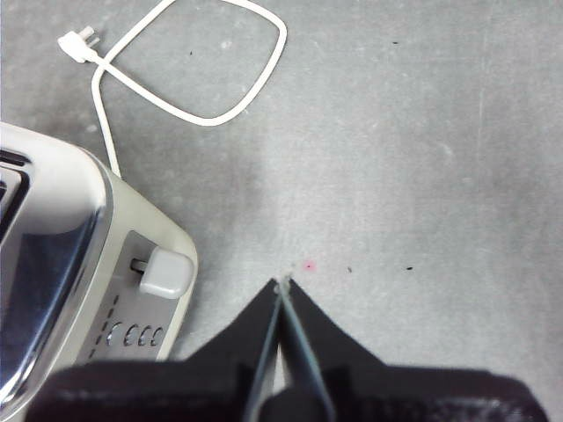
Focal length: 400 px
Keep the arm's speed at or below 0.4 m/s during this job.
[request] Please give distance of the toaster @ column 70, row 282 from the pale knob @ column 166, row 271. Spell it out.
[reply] Five centimetres.
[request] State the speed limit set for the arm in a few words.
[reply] 0.4 m/s
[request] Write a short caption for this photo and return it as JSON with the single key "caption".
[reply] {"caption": "A toaster with an unplugged white cord sits to the left of a dark gripper"}
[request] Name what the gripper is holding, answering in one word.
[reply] Nothing
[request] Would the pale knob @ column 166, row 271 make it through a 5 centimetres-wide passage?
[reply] Yes.
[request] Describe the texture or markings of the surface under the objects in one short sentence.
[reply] The grey surface is mottled, with faint scuffs and small dark specks.
